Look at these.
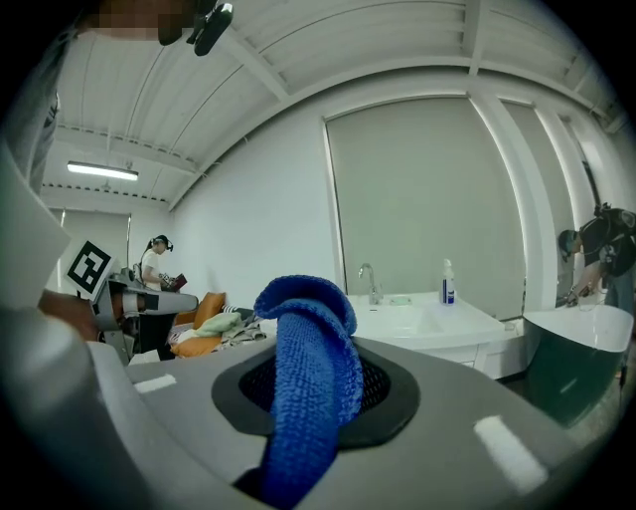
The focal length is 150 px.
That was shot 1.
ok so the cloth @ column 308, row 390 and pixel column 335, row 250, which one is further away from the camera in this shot pixel column 335, row 250
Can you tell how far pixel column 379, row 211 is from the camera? 42.7 inches
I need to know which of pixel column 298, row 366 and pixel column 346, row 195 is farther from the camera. pixel column 346, row 195
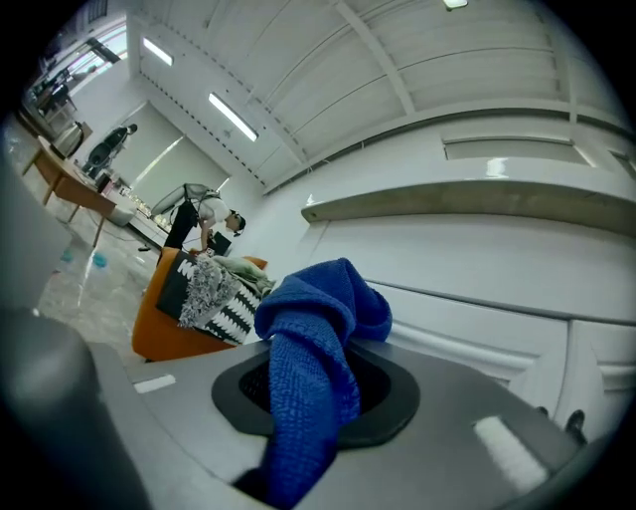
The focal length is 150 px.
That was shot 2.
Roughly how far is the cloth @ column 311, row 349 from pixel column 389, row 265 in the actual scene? 4.6 inches
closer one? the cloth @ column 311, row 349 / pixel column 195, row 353 the cloth @ column 311, row 349
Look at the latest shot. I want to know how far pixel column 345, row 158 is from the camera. 74.3 inches
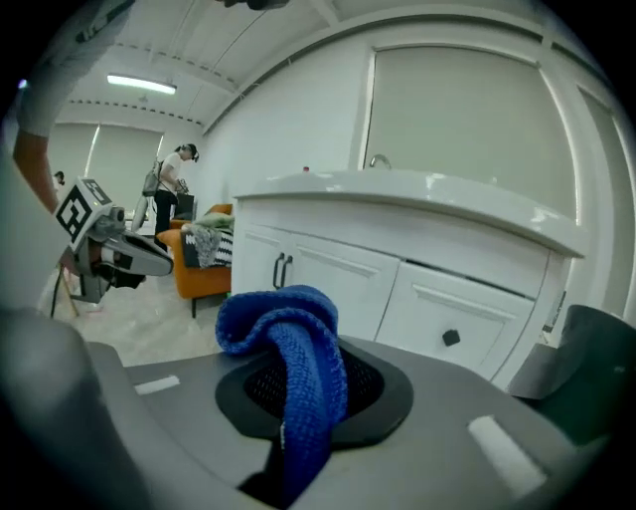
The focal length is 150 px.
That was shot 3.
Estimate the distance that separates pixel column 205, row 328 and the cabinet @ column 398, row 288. 40.8 inches
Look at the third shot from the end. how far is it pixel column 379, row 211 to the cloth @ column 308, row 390 47.8 inches
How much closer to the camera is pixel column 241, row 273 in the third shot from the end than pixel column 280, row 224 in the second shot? 13.4 inches
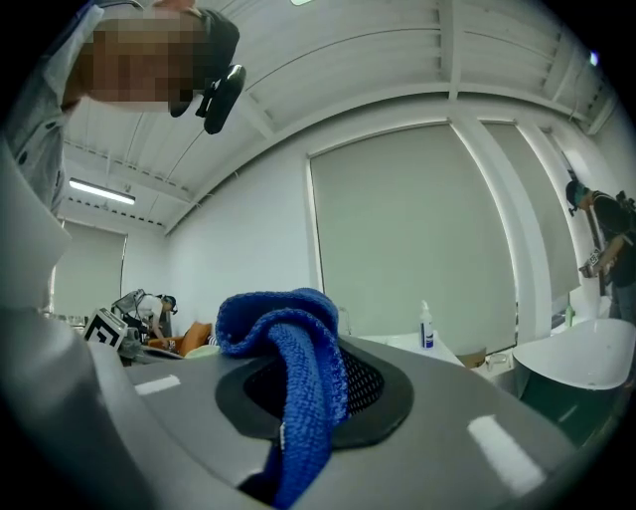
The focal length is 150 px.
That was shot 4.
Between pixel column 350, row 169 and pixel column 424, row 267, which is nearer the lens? pixel column 424, row 267
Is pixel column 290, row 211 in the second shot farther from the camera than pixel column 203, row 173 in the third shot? no
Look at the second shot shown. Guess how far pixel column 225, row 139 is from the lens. 103.7 inches
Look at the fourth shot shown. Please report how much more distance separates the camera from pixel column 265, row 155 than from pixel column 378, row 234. 19.2 inches
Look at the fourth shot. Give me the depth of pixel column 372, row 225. 44.0 inches
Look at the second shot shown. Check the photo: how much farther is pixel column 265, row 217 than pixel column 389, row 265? 93.8 inches
